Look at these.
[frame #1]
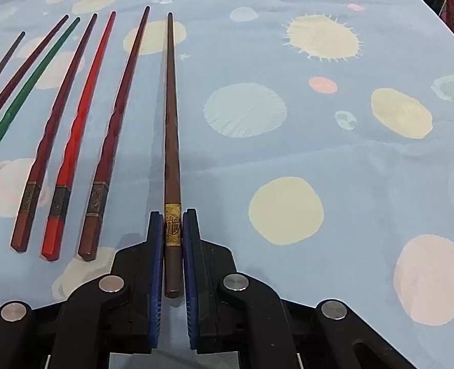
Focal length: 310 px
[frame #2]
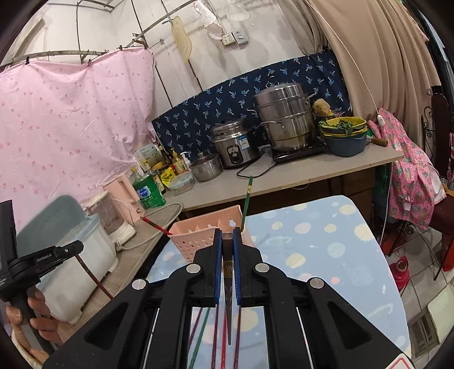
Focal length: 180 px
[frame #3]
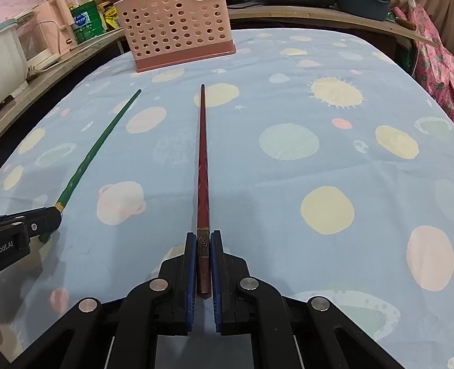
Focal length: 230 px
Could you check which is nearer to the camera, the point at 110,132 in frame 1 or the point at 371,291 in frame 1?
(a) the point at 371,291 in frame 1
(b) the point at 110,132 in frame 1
a
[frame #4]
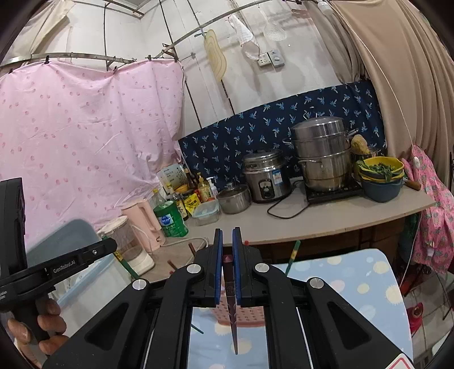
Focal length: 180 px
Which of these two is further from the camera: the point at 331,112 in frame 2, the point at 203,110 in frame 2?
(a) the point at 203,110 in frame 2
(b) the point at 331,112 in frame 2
a
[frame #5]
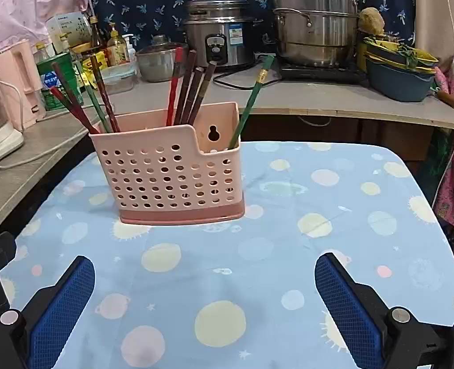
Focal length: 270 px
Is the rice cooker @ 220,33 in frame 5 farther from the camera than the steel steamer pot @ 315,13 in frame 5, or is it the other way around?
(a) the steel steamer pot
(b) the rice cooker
b
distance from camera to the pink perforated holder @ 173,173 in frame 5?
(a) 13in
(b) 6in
a
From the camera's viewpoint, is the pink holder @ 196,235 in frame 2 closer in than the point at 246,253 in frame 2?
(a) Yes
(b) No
b
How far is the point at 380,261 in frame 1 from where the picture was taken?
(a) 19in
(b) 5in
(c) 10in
b
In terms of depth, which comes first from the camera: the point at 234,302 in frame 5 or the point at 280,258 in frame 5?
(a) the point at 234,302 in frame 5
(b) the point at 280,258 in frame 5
a
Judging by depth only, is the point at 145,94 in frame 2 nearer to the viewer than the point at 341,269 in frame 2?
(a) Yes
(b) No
b
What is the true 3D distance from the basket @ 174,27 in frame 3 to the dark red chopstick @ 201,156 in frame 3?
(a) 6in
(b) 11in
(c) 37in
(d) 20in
b
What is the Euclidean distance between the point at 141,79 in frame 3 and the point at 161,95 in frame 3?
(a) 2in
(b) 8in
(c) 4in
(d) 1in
c
